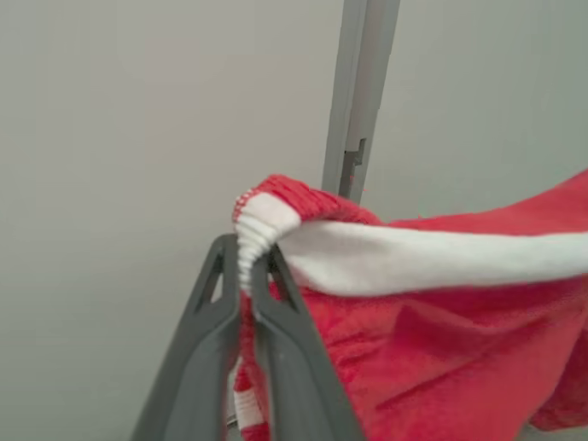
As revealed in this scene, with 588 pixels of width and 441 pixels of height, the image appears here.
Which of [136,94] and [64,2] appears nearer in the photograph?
[64,2]

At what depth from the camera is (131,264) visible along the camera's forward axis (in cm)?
40.0

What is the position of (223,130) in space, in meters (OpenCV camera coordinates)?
(-0.066, -0.084, 0.386)

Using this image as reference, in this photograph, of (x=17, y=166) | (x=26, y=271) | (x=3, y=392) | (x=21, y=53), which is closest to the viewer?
(x=21, y=53)

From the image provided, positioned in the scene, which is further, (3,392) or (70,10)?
(3,392)

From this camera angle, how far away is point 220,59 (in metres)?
0.349

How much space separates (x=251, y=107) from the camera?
0.392m

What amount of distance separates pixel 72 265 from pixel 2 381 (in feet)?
0.462

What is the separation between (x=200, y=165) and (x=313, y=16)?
0.171m

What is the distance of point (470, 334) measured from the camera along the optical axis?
0.502 ft

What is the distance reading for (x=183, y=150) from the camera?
0.373 m

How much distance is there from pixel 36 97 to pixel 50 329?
0.224 metres

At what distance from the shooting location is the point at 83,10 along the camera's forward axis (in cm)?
26.9

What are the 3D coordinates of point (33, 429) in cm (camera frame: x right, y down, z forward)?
(-28.4, 23.0, 42.9)

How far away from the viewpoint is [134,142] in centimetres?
34.0

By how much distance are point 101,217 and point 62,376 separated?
7.55 inches

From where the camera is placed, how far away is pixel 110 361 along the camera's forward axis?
44.6cm
